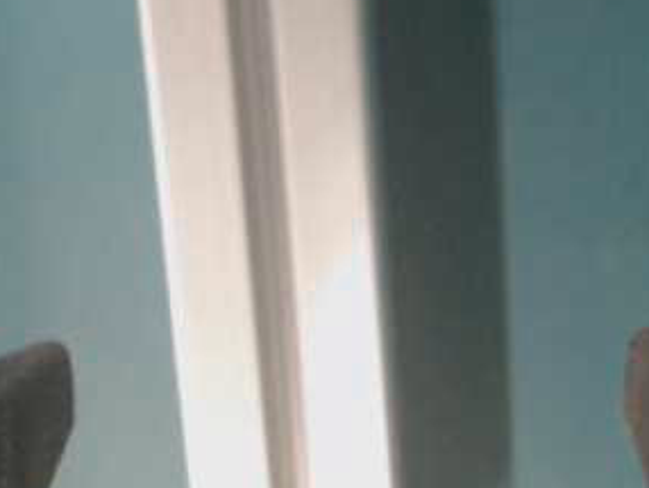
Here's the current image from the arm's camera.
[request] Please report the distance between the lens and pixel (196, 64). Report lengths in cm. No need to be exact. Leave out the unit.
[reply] 20
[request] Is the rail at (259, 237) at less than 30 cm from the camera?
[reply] Yep.
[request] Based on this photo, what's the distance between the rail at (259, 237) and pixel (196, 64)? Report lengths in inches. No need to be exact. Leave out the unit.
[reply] 1
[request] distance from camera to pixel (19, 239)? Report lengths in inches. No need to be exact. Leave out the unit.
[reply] 10
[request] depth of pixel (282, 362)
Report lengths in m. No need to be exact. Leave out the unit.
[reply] 0.21
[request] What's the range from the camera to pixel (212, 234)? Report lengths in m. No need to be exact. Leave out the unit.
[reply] 0.20
